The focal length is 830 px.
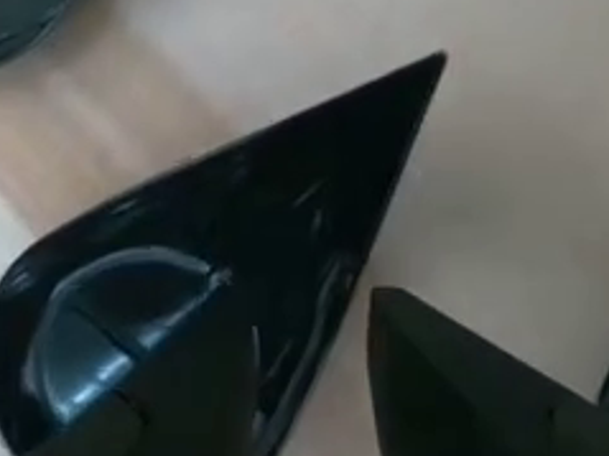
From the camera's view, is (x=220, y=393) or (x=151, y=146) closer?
(x=220, y=393)

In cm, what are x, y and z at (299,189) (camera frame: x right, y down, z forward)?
(-0.1, -0.5, 11.5)

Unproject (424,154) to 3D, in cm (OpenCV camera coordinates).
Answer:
(1.7, -1.1, 12.1)

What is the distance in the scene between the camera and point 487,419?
0.072 metres

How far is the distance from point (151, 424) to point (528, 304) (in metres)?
0.071

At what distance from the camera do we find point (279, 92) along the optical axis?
0.124 meters

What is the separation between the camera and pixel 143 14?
0.414 ft

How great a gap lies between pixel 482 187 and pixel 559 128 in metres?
0.013

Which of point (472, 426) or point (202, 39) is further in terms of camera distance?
point (202, 39)

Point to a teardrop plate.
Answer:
[210, 289]

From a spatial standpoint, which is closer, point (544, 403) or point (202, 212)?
point (544, 403)

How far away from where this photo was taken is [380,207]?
115 millimetres

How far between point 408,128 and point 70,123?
57 mm

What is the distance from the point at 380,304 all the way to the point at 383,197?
18 millimetres

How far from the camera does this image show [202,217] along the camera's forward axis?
11.7cm

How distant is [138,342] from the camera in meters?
0.121

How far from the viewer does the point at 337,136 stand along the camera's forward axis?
114 mm

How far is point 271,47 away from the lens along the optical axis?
0.123 m
